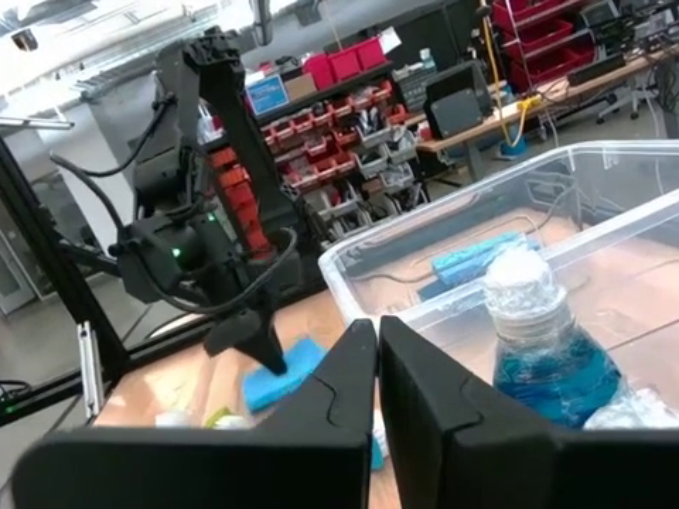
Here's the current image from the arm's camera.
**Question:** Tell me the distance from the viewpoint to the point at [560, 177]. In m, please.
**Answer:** 0.43

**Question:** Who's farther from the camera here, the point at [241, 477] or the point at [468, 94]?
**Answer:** point at [468, 94]

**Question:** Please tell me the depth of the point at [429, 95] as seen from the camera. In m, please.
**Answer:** 2.39

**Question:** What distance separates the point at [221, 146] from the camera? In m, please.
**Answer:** 2.48

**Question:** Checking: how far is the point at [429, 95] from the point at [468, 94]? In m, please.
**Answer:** 0.20

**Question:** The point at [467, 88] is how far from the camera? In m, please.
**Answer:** 2.39

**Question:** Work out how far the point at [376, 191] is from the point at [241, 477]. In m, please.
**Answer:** 2.42

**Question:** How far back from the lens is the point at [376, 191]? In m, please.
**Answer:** 2.42

